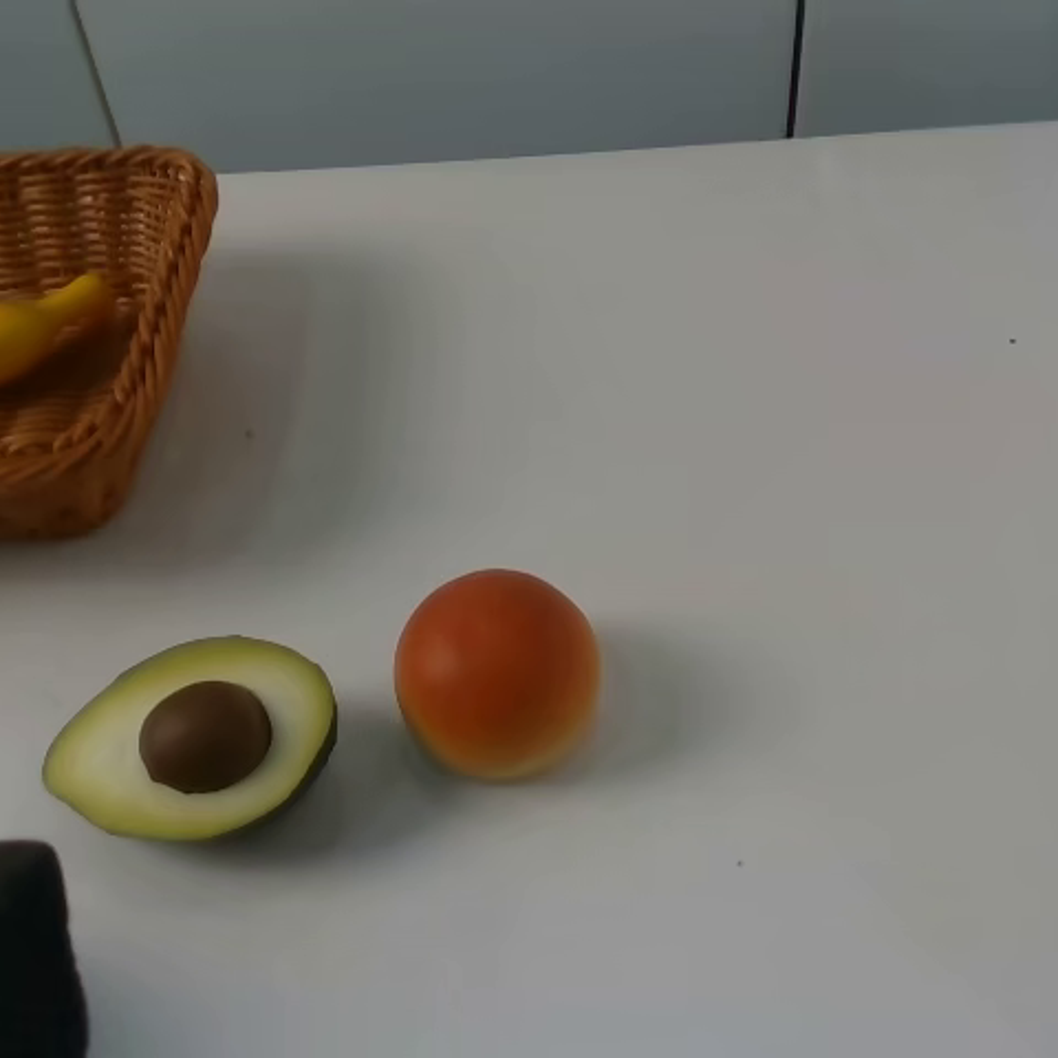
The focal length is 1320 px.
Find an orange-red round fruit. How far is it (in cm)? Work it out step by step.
Pixel: (494, 655)
Edges: (497, 571), (497, 779)
Apparent span = 779 − 571 = 208 px
Actual span ≈ 6.5 cm
Depth = focal length × actual span ÷ apparent span = 1320 × 6.5 ÷ 208 = 41.2 cm
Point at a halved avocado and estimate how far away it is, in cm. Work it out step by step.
Pixel: (201, 739)
Edges: (71, 805), (325, 678)
Apparent span = √((325 − 71)² + (805 − 678)²) = 284 px
Actual span ≈ 8.4 cm
Depth = focal length × actual span ÷ apparent span = 1320 × 8.4 ÷ 284 = 39.0 cm
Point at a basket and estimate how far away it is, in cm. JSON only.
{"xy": [29, 461], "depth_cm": 44.1}
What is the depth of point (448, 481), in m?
0.517
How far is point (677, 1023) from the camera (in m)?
0.373
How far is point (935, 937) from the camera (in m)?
0.385
